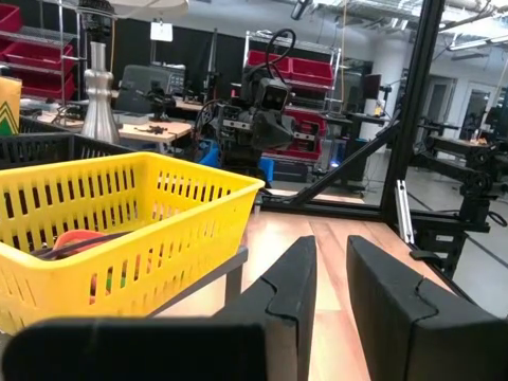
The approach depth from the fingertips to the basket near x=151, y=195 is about 6.2 inches.
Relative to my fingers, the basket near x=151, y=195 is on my left.
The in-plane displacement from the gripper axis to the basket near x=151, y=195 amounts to 5.1 inches left and 1.5 inches down.
